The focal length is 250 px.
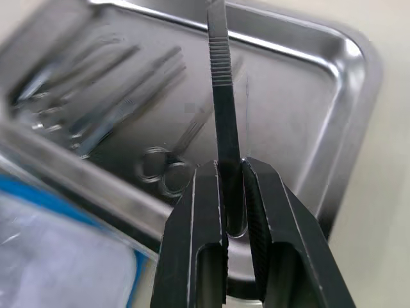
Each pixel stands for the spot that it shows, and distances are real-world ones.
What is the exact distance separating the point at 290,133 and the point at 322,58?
80mm

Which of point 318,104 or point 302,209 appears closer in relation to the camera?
point 302,209

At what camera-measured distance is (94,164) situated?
192 millimetres

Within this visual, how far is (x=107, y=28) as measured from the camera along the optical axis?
0.260 m

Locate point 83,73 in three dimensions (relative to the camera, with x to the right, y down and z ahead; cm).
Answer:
(-11.5, -7.5, 23.6)

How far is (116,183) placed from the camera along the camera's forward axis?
18.5 cm

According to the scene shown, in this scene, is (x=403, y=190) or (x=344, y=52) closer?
(x=403, y=190)

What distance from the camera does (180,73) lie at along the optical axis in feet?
0.745

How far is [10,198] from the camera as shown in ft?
0.599

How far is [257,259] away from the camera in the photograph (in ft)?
0.217

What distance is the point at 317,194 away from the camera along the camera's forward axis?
0.167 meters

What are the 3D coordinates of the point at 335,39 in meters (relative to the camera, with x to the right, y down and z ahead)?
(0.109, -0.094, 0.206)

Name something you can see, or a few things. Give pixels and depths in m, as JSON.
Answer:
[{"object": "thin ribbed metal instrument", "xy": [220, 82], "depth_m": 0.103}]

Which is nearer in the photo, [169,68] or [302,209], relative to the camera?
[302,209]

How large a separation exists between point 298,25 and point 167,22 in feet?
0.424

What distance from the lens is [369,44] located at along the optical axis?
0.195 m

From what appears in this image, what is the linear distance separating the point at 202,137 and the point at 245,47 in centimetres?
10.4

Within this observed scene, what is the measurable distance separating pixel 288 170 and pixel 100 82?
182mm
